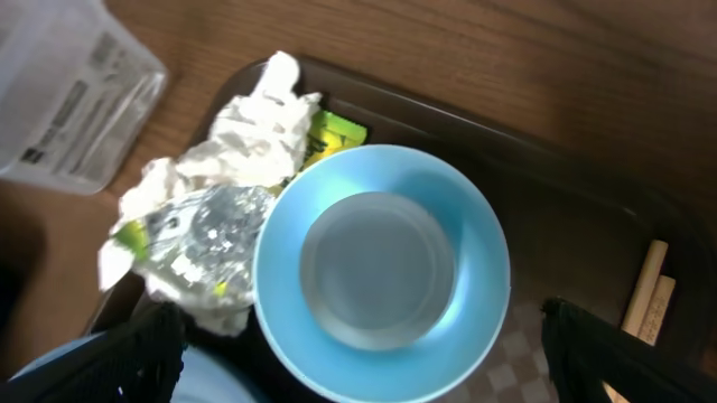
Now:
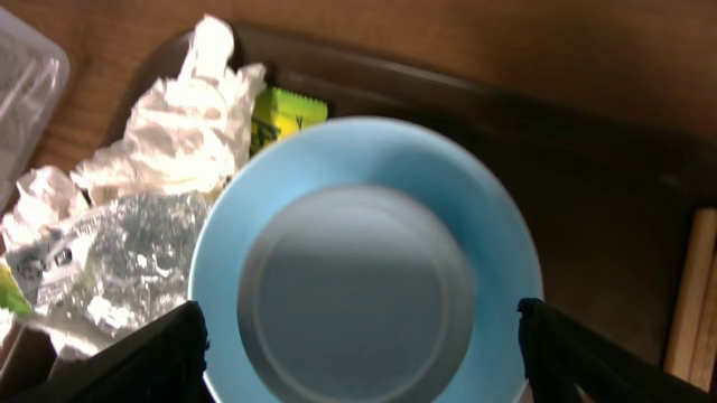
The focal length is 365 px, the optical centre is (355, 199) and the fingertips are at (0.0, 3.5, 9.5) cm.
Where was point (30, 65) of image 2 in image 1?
[143, 77]
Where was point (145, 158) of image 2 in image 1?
[226, 157]
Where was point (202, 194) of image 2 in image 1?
[264, 188]
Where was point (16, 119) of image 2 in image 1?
[128, 116]
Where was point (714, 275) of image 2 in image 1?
[657, 292]
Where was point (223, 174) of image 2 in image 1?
[283, 175]
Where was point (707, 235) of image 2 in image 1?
[656, 261]
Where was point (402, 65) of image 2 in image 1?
[428, 102]
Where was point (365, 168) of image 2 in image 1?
[390, 182]
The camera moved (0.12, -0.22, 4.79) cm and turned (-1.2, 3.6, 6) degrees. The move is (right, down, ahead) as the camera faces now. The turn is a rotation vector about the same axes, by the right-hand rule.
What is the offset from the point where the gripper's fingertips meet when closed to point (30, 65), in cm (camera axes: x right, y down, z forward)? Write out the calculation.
In image 1: (143, 77)
Lens distortion: small
Corrected for the turn = (143, 77) rotated by (1.2, -3.6, -6) degrees = (97, 88)
Shift in x = 97 - 30 = 67 px
Pixels from centre = 97 - 355 = -258 px
Depth = (focal length · move right - pixels from centre · move ahead) / shift = (365 · 0.12 - (-258) · 4.79) / 67 = (43.8 - (-1235.82)) / 67 = 1279.62 / 67 = 19.1 cm
Right of the camera ≈ -17.2 cm
Down from the camera ≈ -7.1 cm
From the fingertips = (right, down, depth) - fingertips = (-17.2, -7.1, 19.1) - (0.0, 3.5, 9.5) = (-17.2, -10.6, 9.6) cm
Is that point where the fingertips would close? no
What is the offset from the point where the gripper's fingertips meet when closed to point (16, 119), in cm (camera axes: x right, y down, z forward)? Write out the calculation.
In image 1: (128, 116)
Lens distortion: small
Corrected for the turn = (128, 116) rotated by (1.2, -3.6, -6) degrees = (85, 131)
Shift in x = 85 - 16 = 69 px
Pixels from centre = 85 - 355 = -270 px
Depth = (focal length · move right - pixels from centre · move ahead) / shift = (365 · 0.12 - (-270) · 4.79) / 69 = (43.8 - (-1293.3)) / 69 = 1337.1 / 69 = 19.4 cm
Right of the camera ≈ -18.3 cm
Down from the camera ≈ -4.3 cm
From the fingertips = (right, down, depth) - fingertips = (-18.3, -4.3, 19.4) - (0.0, 3.5, 9.5) = (-18.3, -7.8, 9.9) cm
Is that point where the fingertips would close? no
